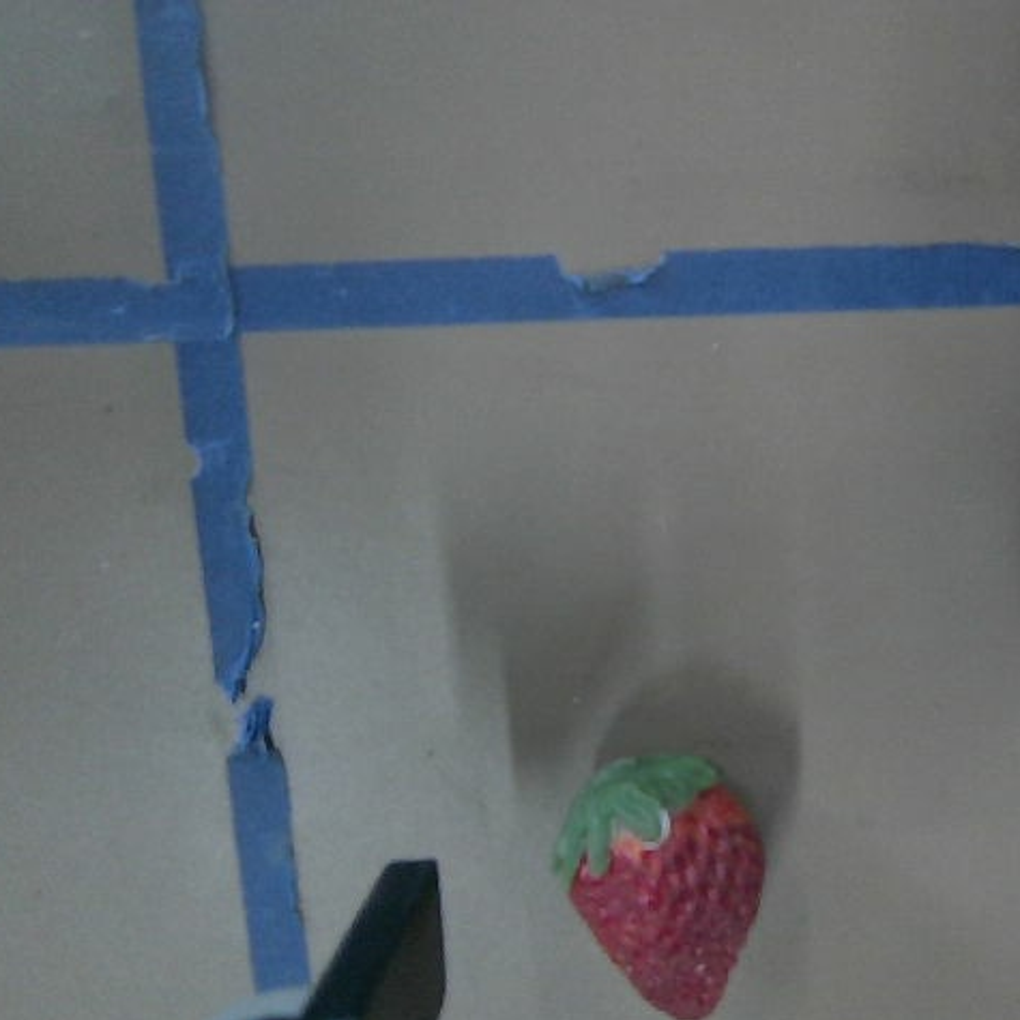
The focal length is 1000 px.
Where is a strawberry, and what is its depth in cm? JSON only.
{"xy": [666, 885], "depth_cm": 14.3}
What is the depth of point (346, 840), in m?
0.169
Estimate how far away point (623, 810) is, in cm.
14.7
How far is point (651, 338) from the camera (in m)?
0.154
